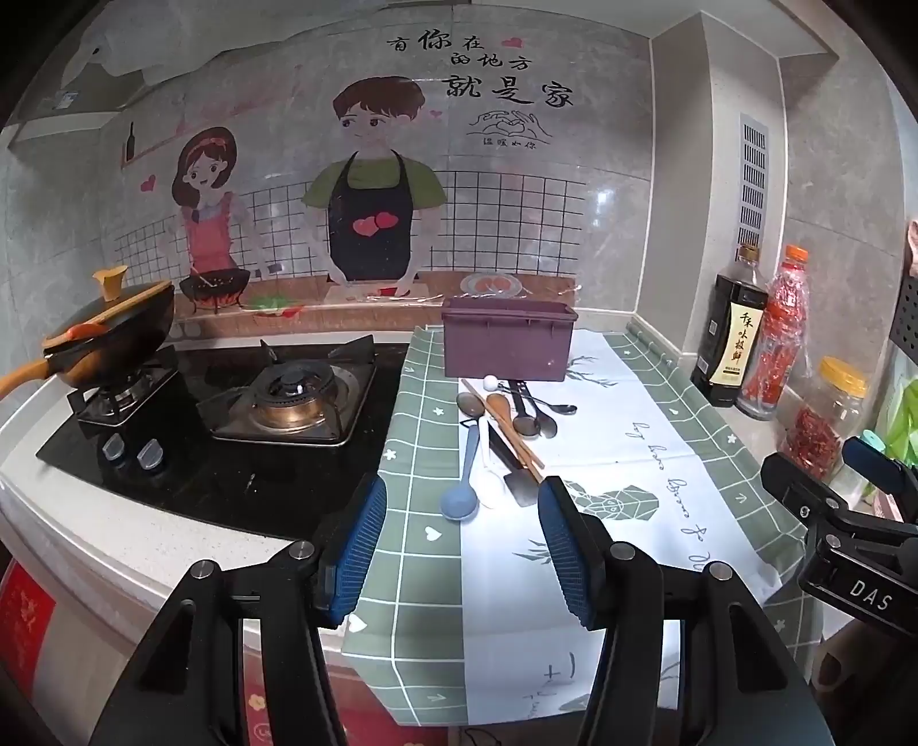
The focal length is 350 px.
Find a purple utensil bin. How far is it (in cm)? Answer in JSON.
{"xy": [505, 338], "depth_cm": 49.2}
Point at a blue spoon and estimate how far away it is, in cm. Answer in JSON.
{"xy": [460, 501], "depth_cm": 32.6}
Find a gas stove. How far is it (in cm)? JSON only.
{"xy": [263, 439], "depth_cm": 38.0}
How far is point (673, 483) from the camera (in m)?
0.336
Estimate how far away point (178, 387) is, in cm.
48.1
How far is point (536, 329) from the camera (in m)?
0.482
